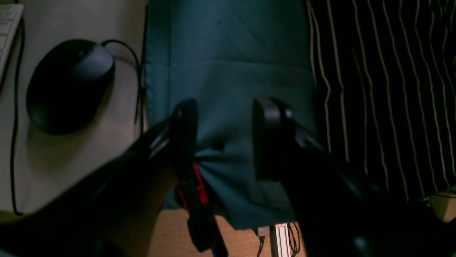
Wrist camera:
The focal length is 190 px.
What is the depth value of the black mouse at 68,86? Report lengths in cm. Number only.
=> 20.0
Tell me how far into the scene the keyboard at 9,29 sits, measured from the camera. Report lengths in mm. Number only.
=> 217
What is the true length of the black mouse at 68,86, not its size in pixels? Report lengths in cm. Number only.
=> 10.9
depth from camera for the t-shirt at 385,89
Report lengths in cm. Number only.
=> 26.9
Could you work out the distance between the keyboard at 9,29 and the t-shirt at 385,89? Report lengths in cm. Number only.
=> 48.0
